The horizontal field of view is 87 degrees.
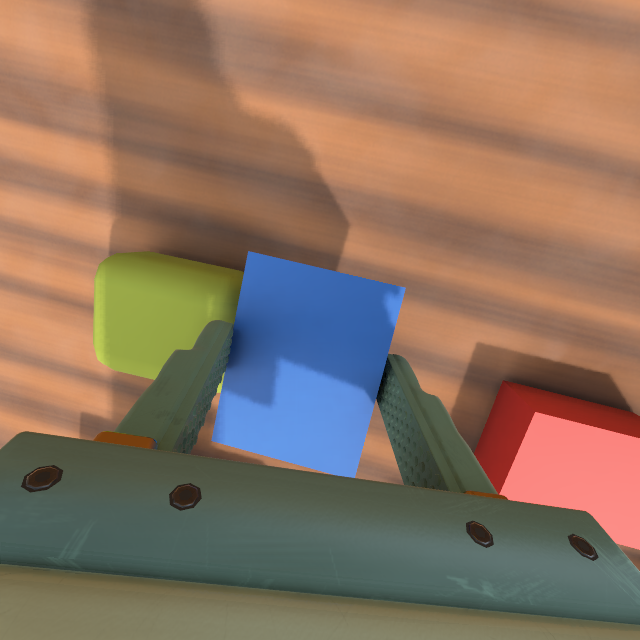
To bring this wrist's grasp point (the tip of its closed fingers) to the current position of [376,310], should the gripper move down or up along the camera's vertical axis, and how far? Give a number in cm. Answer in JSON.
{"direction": "up", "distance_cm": 2.1}

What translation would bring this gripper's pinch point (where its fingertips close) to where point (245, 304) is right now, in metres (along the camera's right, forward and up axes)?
(-0.025, -0.011, 0.023)

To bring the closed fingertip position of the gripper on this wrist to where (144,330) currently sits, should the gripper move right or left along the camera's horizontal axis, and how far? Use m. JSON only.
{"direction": "left", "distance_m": 0.097}

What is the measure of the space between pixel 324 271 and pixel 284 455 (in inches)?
3.21

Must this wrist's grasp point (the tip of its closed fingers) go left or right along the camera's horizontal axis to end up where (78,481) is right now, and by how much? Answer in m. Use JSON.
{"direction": "left", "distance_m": 0.031}

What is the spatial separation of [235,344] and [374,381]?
6.0 centimetres

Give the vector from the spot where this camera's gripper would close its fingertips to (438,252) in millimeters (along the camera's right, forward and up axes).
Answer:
(84, 70, 61)

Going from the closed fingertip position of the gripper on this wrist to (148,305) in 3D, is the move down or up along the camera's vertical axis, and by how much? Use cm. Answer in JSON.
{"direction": "up", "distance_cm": 2.5}

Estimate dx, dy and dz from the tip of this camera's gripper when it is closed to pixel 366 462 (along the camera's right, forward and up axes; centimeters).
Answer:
(4.2, 11.3, -9.5)

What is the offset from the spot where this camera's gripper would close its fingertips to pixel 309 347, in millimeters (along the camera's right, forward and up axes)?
(1, -11, 5)

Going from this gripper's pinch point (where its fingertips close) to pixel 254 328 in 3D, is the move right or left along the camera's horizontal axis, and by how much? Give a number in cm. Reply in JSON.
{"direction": "left", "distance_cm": 2.2}

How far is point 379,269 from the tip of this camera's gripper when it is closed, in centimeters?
10.3

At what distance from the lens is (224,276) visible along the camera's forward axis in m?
0.20

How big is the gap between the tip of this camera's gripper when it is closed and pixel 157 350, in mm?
103

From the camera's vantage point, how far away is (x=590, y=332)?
22.3 cm

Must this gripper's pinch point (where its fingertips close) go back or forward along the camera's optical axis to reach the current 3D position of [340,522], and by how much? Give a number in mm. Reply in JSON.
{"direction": "back", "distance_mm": 97}

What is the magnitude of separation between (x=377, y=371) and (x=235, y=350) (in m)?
0.06

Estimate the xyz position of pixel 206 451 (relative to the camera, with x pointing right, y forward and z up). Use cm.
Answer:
(-9.4, 27.9, -10.8)

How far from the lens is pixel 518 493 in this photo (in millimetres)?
207

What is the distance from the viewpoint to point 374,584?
0.156ft
